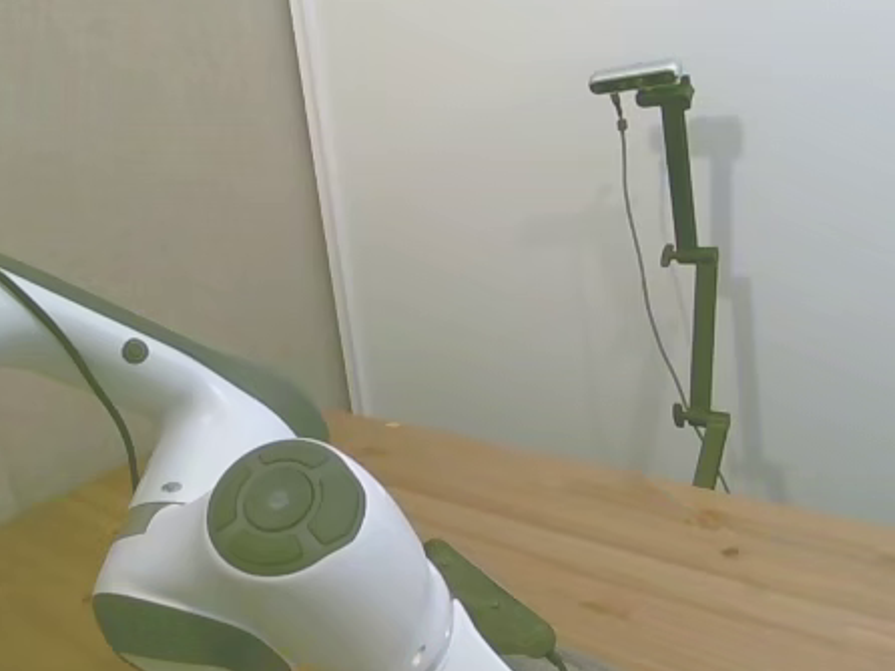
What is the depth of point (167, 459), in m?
0.437
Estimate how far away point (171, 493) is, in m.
0.417
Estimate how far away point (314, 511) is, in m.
0.344
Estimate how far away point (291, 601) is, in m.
0.341
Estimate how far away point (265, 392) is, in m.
0.461
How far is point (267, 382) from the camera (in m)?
0.466
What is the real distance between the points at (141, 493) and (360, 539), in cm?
15.2
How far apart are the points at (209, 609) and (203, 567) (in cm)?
2.7
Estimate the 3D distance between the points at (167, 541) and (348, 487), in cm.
9.9
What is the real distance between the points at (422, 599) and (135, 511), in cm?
16.0
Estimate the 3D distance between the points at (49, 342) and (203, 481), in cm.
10.9
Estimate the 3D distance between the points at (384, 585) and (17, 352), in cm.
22.2
